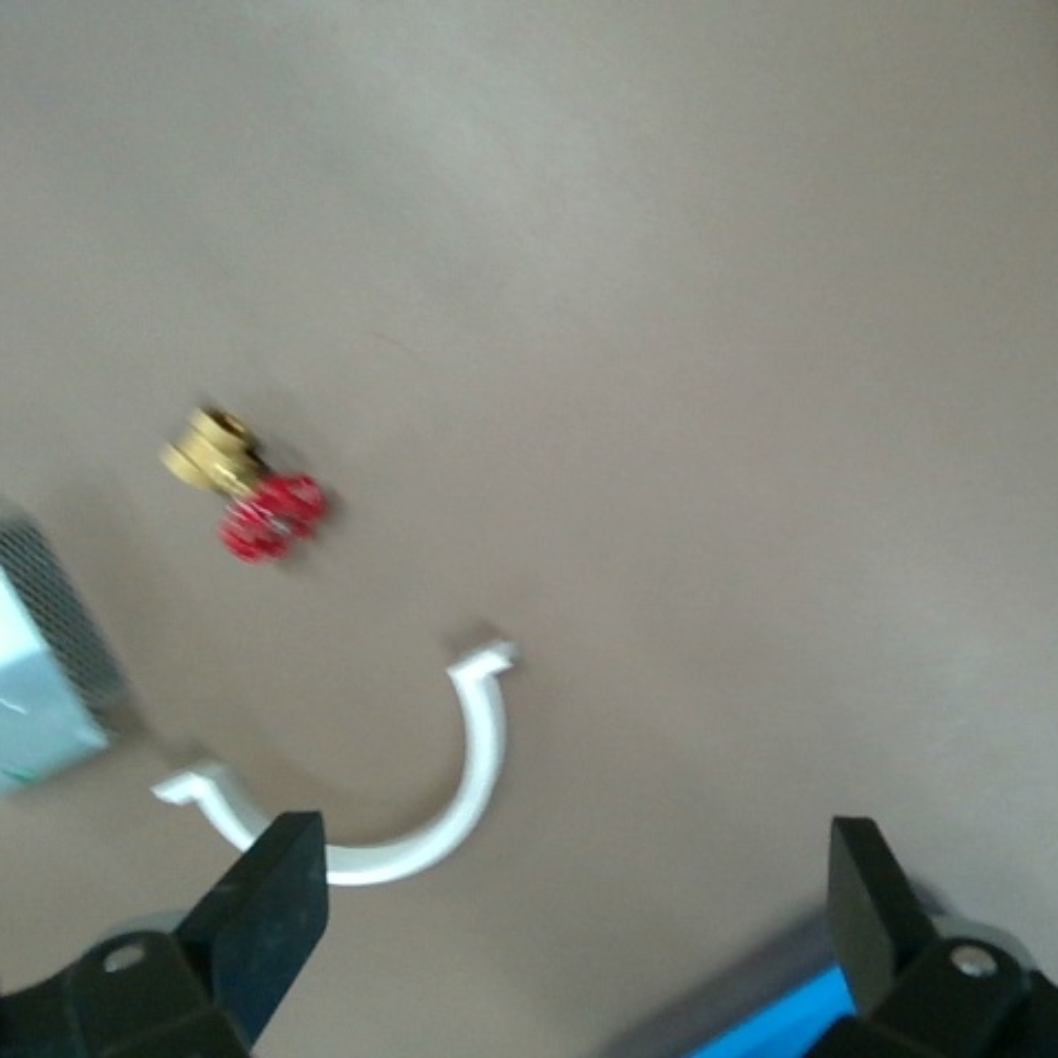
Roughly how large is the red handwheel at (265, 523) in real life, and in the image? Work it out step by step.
Physical size ~ 5.1 cm
Edges: (229, 551), (317, 485)
Size in pixels = sqrt((317 - 229)**2 + (551 - 485)**2) = 110 px
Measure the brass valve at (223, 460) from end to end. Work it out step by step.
Physical size ~ 4.4 cm
Edges: (186, 430), (256, 486)
Size in pixels = sqrt((256 - 186)**2 + (486 - 430)**2) = 90 px
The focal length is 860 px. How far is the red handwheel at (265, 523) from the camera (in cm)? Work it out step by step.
Distance from the camera = focal length * physical size / size in pixels = 860 * 5.1 / 110 = 39.9 cm
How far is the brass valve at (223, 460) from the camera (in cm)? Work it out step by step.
Distance from the camera = focal length * physical size / size in pixels = 860 * 4.4 / 90 = 42.0 cm
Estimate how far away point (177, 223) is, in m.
0.416
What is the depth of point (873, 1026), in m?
0.086
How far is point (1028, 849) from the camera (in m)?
0.459
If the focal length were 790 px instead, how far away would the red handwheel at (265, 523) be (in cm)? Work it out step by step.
Distance from the camera = focal length * physical size / size in pixels = 790 * 5.1 / 110 = 36.6 cm
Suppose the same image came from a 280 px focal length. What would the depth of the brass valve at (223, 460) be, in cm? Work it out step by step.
Distance from the camera = focal length * physical size / size in pixels = 280 * 4.4 / 90 = 13.7 cm
